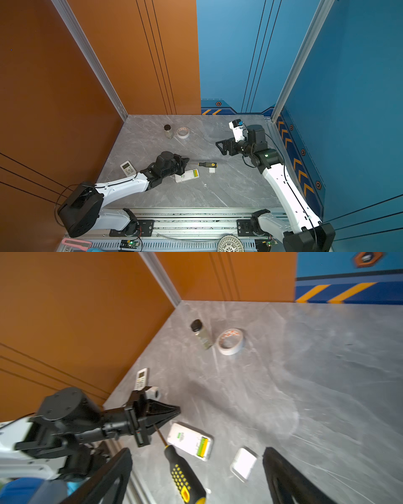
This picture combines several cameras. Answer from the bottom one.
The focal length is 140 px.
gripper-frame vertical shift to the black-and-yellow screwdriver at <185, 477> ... down by 11.3 cm
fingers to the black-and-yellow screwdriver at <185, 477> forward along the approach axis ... 5.0 cm
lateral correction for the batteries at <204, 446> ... right
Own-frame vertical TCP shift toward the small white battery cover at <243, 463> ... down
